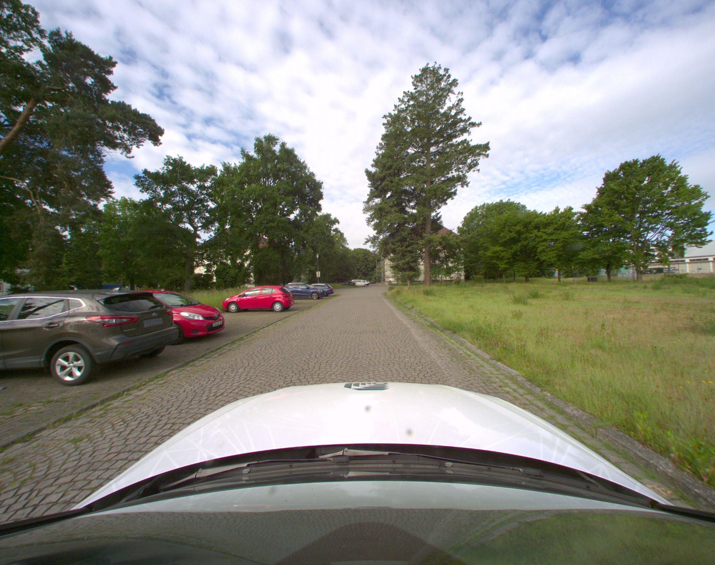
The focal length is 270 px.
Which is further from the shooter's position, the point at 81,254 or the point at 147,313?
the point at 81,254

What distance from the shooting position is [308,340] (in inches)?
267

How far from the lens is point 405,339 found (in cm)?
670

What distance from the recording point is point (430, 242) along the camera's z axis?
34.0 meters

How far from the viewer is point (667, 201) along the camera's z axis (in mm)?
21855

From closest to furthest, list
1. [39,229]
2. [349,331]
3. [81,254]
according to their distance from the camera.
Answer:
[349,331], [39,229], [81,254]

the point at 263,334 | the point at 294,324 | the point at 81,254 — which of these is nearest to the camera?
the point at 263,334

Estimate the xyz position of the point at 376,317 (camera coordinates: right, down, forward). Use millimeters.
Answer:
(564, 1447, 10569)

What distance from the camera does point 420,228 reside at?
3929cm

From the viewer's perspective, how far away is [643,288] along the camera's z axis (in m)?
17.1

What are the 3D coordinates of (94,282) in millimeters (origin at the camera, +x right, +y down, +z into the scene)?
(-42703, 230, 42684)

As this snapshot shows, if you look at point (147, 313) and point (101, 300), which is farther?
point (147, 313)

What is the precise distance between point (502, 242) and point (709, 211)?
834 inches

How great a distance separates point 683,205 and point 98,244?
71.4 m

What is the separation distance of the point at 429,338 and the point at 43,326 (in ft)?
24.1

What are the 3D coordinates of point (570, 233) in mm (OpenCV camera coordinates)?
(23275, -5217, 29959)

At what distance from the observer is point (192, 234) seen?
32017mm

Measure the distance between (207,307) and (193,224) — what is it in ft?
113

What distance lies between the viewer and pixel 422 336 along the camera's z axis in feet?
22.8

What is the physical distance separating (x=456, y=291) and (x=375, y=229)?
1992 centimetres

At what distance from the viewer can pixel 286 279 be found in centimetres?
6317

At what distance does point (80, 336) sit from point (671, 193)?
118 feet

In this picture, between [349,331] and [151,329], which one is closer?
[151,329]
